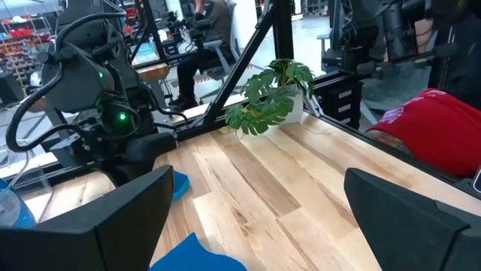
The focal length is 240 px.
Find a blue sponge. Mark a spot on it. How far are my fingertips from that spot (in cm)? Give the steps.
Where the fingertips would meet: pixel (264, 180), depth ≈ 11.0 cm
Blue sponge: pixel (181, 179), depth ≈ 40.5 cm
Ahead = object depth - fingertip depth = 40.5 - 11.0 = 29.5 cm
Right of the fingertips ≈ -11.1 cm
Down from the fingertips ≈ 5.0 cm
Straight-line distance = sqrt(ahead^2 + right^2 + down^2) = sqrt(29.5^2 + (-11.1)^2 + 5.0^2) = 31.9 cm
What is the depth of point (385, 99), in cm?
211.5
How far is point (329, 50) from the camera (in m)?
2.02
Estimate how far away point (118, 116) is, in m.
0.34
